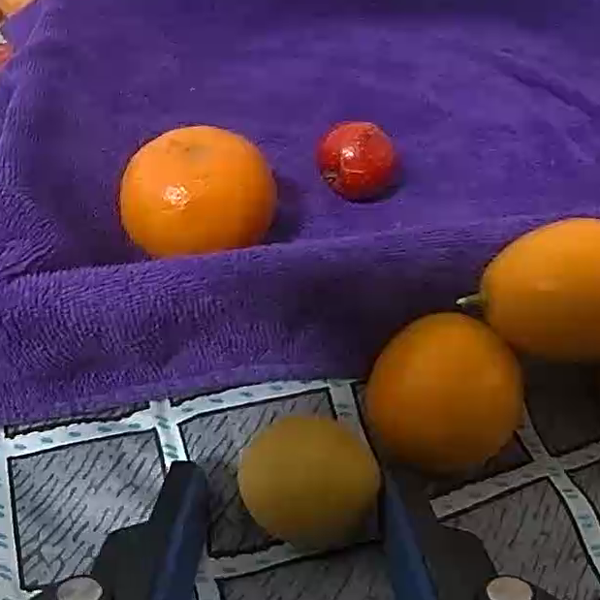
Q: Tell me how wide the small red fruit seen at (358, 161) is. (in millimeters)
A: 24
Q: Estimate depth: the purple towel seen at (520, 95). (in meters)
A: 0.238
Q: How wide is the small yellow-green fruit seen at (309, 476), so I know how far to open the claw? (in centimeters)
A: 2.7
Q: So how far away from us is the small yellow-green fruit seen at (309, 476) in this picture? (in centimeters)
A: 10.9
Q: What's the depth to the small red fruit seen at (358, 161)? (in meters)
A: 0.172
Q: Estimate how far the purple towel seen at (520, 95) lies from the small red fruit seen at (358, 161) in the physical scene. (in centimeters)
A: 11.9
